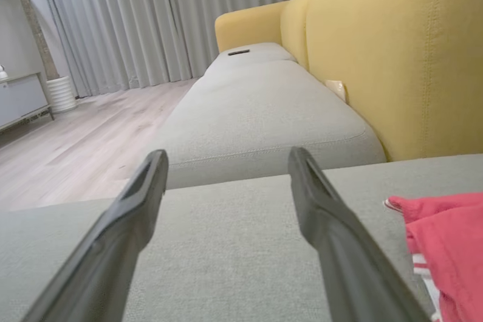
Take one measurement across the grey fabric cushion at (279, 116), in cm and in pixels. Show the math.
Actual size ~ 50.2 cm
Endpoints: (158, 132), (351, 108)
Apparent size = sqrt((351 - 158)**2 + (132 - 108)**2) = 194 px
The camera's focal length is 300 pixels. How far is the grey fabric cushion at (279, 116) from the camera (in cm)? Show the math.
Distance = focal length * actual size / apparent size = 300 * 50.2 / 194 = 77.6 cm
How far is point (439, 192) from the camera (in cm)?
33.4
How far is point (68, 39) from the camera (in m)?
3.879
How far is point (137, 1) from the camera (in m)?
3.660
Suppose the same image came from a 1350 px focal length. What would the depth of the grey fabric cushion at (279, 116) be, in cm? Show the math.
Distance = focal length * actual size / apparent size = 1350 * 50.2 / 194 = 349.3 cm
